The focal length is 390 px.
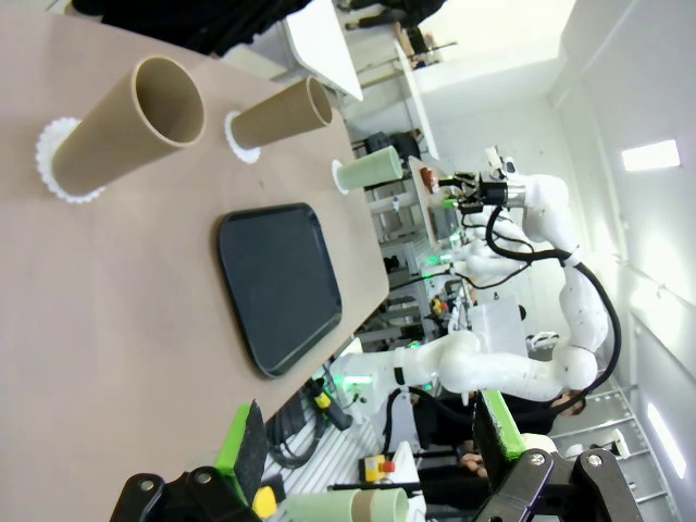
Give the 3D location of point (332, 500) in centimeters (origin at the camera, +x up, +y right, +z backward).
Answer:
(-47.5, -3.1, -71.3)

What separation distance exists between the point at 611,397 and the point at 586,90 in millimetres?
3379

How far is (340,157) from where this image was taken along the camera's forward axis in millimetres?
1098

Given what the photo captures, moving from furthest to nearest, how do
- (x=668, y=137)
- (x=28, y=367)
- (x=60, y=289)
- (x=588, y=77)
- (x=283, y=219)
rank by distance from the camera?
(x=588, y=77) → (x=668, y=137) → (x=283, y=219) → (x=60, y=289) → (x=28, y=367)

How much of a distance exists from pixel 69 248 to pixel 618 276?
15.286ft

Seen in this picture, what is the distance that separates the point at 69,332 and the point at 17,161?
174mm

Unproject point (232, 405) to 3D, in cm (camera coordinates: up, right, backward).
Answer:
(-18.5, -15.5, -49.6)

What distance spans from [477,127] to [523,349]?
3597mm

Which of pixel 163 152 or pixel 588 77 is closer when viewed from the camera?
pixel 163 152

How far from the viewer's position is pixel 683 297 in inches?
89.83

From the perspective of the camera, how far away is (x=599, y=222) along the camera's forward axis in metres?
3.975

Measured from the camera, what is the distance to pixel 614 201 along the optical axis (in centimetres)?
334.8

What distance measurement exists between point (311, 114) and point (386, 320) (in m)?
2.522

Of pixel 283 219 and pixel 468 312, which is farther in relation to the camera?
pixel 468 312

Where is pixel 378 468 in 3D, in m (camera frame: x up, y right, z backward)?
(-0.606, 0.095, -1.092)

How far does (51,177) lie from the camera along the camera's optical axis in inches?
12.25

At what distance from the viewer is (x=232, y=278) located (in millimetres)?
542

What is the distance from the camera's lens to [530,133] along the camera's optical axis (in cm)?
468.8

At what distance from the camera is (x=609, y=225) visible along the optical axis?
369.2 centimetres

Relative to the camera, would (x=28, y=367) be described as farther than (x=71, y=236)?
No

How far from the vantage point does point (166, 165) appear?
18.72 inches

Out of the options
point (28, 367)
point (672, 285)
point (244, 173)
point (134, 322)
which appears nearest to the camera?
point (28, 367)

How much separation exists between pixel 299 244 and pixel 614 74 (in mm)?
3404
